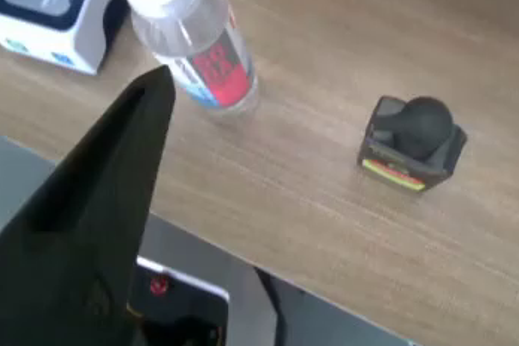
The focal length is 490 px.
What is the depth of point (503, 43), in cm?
45.2
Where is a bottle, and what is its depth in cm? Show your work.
Position in the image: (184, 18)
Edge pixels: (149, 50), (231, 9)
Size in the image = sqrt((231 - 149)^2 + (50 - 9)^2) = 92 px
Physical size ≈ 5.2 cm
Distance from the camera = focal length * physical size / size in the image = 490 * 5.2 / 92 = 27.7 cm
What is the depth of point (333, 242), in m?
0.40
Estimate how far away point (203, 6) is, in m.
0.26
